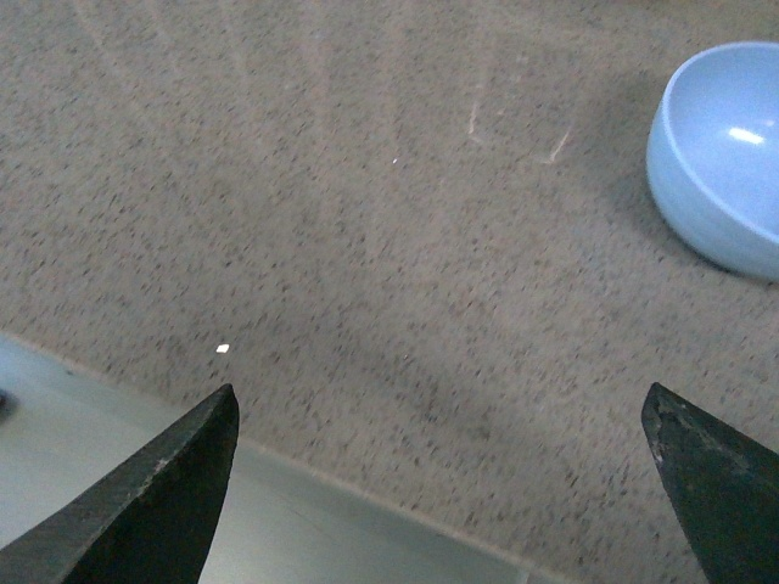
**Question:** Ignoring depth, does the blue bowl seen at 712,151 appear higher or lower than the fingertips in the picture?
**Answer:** Higher.

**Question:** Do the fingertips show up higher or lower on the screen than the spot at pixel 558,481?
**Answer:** Higher.

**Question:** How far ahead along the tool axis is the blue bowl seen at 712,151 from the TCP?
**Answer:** 0.214 meters.

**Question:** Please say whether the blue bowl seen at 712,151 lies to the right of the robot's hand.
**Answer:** Yes.

